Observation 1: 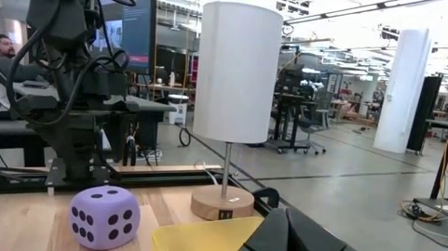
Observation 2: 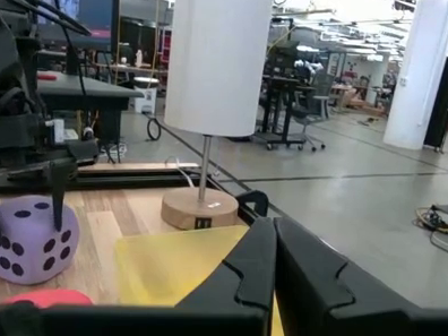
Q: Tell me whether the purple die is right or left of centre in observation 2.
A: left
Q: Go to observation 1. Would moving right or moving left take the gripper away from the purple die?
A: right
